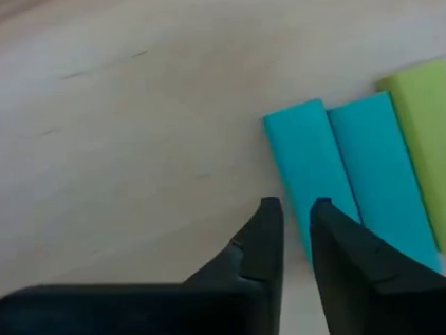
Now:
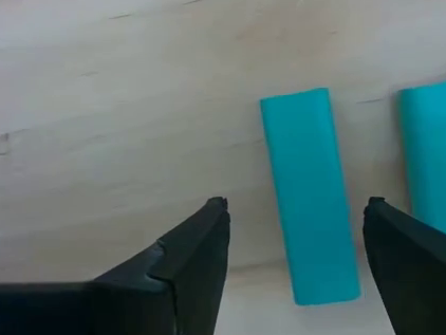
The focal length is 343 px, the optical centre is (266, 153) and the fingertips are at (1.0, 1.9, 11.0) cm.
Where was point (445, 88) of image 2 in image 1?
[362, 104]
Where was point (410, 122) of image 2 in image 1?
[340, 136]
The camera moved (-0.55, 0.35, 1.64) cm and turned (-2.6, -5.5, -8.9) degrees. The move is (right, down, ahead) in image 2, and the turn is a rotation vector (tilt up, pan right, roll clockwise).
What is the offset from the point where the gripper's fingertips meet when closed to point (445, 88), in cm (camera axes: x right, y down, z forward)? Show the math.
Match in image 1: (362, 104)
Lens distortion: small
Without the rotation = (362, 104) rotated by (2.6, 5.5, 8.9) degrees = (407, 105)
Disparity in x = 407 - 445 = -38 px
Pixels from centre = 407 - 266 = 141 px
Depth = (focal length * move right - pixels from centre * move ahead) / disparity = (343 * (-0.55) - 141 * 1.64) / (-38) = (-188.65 - 231.24) / (-38) = -419.89 / (-38) = 11.0 cm
Right of the camera = (x - centre x) * depth / focal length = (445 - 266) * 11.0 / 343 = 5.7 cm
Down from the camera = (y - centre y) * depth / focal length = (88 - 153) * 11.0 / 343 = -2.1 cm
From the fingertips = (right, down, depth) - fingertips = (5.7, -2.1, 11.0) - (1.0, 1.9, 11.0) = (4.7, -4.0, 0.0) cm
Between the fingers? no
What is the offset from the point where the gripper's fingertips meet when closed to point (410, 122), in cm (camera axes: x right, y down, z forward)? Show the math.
Match in image 1: (340, 136)
Lens distortion: small
Without the rotation = (340, 136) rotated by (2.6, 5.5, 8.9) degrees = (378, 134)
Disparity in x = 378 - 410 = -32 px
Pixels from centre = 378 - 266 = 112 px
Depth = (focal length * move right - pixels from centre * move ahead) / disparity = (343 * (-0.55) - 112 * 1.64) / (-32) = (-188.65 - 183.68) / (-32) = -372.33 / (-32) = 11.6 cm
Right of the camera = (x - centre x) * depth / focal length = (410 - 266) * 11.6 / 343 = 4.9 cm
Down from the camera = (y - centre y) * depth / focal length = (122 - 153) * 11.6 / 343 = -1.0 cm
From the fingertips = (right, down, depth) - fingertips = (4.9, -1.0, 11.6) - (1.0, 1.9, 11.0) = (3.9, -2.9, 0.6) cm
Between the fingers? no
